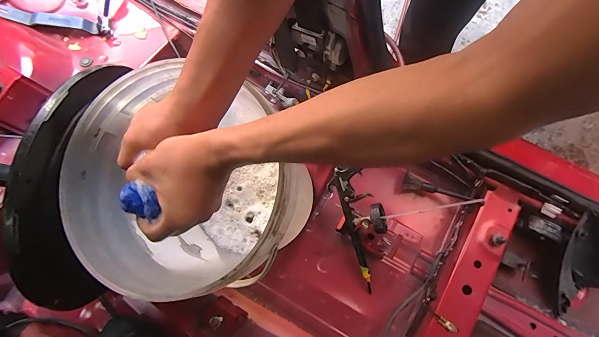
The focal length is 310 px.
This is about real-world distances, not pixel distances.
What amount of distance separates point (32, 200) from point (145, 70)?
0.685 feet

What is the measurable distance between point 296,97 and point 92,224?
472 mm

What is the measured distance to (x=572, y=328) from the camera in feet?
2.074

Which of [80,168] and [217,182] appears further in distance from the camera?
[80,168]

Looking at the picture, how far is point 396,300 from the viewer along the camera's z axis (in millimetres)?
671

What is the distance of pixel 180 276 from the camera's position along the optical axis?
1.452 ft

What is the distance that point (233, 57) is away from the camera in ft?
1.025

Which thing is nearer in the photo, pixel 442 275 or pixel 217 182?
pixel 217 182

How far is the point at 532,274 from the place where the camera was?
67.1 cm

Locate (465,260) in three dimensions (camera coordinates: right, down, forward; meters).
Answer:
(0.335, 0.187, 0.630)

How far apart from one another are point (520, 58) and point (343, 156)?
13.3cm

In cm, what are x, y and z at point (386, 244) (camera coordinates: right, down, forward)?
(18.4, 15.9, 65.5)

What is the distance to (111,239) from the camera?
0.436 metres

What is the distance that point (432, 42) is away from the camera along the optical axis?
23.55 inches

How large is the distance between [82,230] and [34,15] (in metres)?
0.536

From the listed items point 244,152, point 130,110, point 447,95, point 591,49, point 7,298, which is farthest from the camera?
point 7,298

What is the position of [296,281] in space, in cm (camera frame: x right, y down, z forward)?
(-0.7, 24.9, 68.9)

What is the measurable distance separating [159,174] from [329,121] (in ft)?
0.562

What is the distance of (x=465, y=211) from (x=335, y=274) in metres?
0.313

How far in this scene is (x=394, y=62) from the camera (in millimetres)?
515

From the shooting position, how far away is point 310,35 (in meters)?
0.541

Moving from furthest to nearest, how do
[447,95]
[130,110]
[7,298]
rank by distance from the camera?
[7,298] → [130,110] → [447,95]

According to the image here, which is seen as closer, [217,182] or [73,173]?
[217,182]
